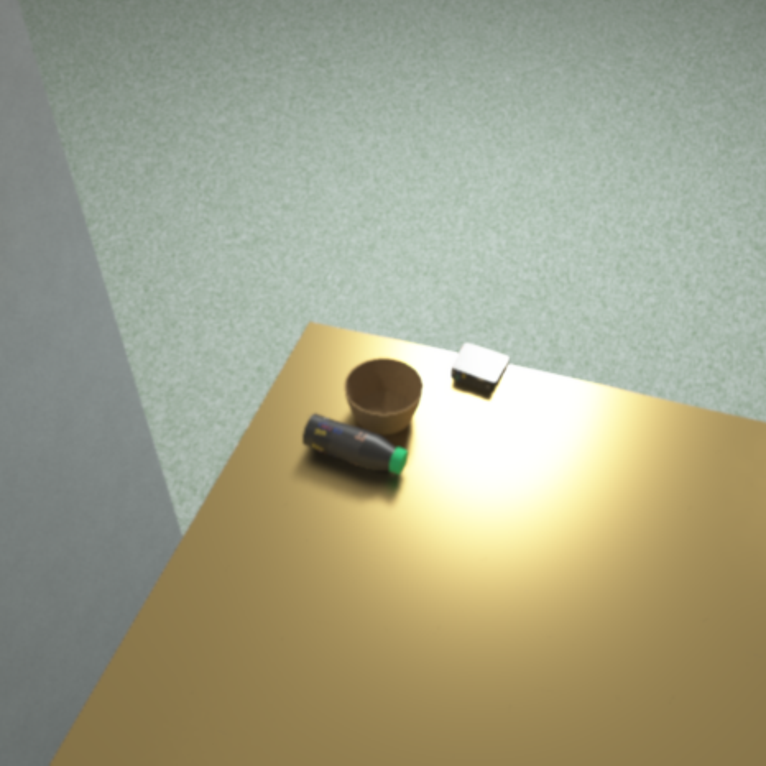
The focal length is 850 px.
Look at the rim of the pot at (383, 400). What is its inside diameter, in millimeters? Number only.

98

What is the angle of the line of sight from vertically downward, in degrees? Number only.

44

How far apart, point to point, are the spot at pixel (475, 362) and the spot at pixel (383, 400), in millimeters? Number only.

136

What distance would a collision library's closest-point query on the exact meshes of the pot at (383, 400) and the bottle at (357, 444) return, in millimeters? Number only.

14

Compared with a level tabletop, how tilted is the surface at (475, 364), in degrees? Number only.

1

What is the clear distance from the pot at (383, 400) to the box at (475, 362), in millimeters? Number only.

61

